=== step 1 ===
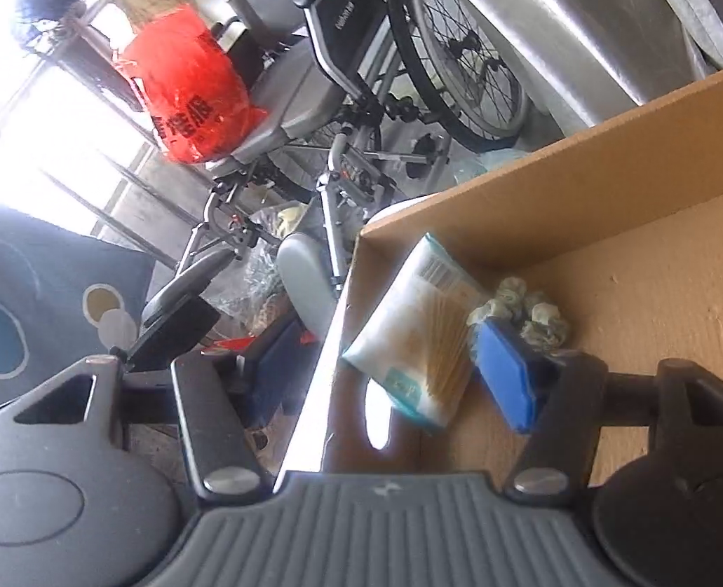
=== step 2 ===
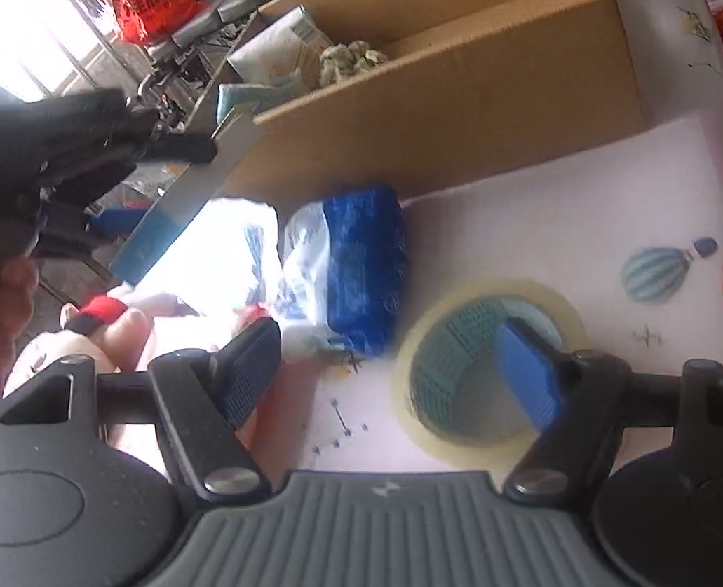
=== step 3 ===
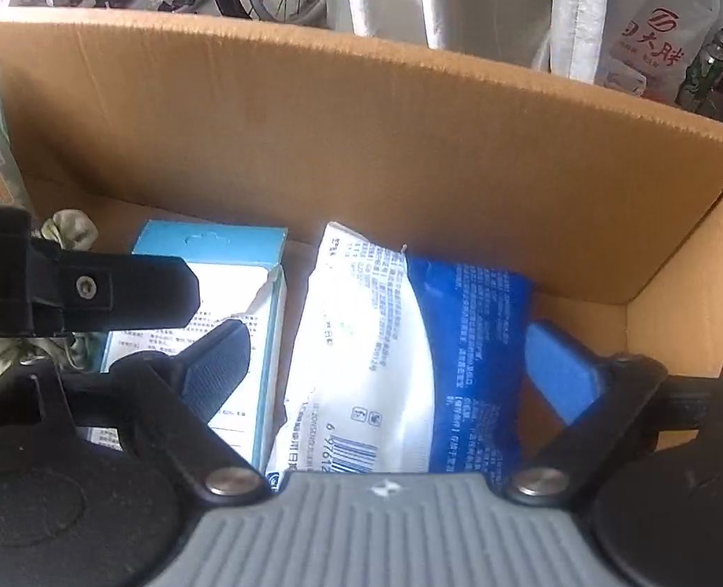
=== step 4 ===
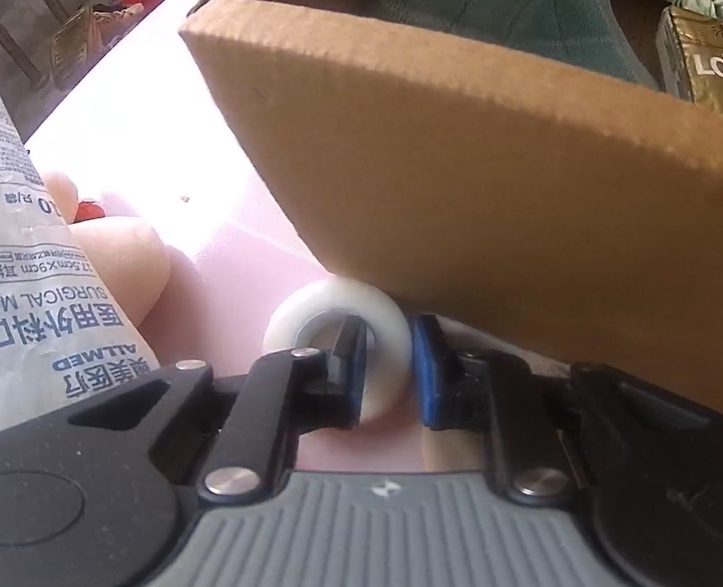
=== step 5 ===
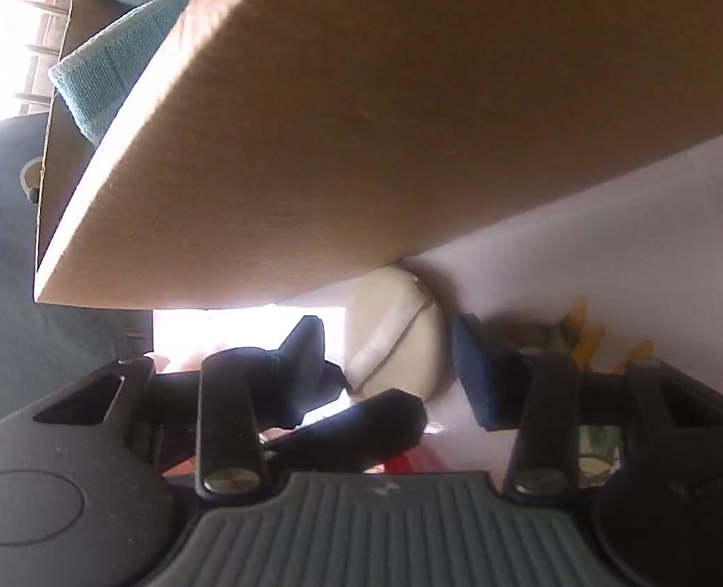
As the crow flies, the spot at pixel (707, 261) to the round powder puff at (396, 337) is 4.3 inches.
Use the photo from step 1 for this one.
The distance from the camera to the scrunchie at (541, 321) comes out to 15.7 inches.
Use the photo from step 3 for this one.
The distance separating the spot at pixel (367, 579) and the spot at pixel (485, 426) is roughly 6.3 inches.
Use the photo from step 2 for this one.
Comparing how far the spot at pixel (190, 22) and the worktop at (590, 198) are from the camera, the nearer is the worktop at (590, 198).
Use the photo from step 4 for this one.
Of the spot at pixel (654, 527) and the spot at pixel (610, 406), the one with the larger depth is the spot at pixel (610, 406).
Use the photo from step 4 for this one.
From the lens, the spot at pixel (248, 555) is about 2.0 inches away.
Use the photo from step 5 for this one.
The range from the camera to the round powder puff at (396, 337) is 7.4 inches.
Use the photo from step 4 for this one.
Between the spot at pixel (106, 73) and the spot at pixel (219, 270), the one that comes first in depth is the spot at pixel (219, 270).
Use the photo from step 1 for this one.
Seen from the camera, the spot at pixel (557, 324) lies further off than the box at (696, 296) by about 2.2 inches.
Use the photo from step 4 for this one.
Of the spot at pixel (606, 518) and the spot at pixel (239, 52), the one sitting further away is the spot at pixel (239, 52).
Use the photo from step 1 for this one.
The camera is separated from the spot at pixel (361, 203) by 34.3 inches.
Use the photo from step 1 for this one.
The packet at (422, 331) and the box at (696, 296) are 8.4 inches apart.
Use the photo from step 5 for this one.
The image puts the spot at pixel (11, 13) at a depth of 44.0 inches.
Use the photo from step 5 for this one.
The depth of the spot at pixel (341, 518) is 2.3 inches.
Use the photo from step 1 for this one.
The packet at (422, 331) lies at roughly 15.9 inches from the camera.
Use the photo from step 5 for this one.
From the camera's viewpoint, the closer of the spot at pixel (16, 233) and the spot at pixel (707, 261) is the spot at pixel (707, 261).
